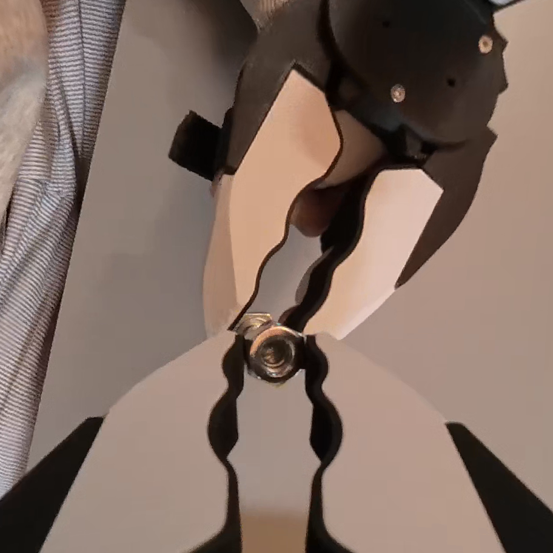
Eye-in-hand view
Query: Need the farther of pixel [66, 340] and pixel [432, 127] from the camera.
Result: pixel [66, 340]
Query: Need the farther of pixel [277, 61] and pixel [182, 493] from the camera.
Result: pixel [277, 61]
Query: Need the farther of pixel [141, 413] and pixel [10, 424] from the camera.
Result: pixel [10, 424]
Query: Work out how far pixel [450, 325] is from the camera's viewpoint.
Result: 12.7 inches
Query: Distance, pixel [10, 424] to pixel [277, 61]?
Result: 11.6 inches
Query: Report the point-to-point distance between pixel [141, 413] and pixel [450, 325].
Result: 10.6 inches
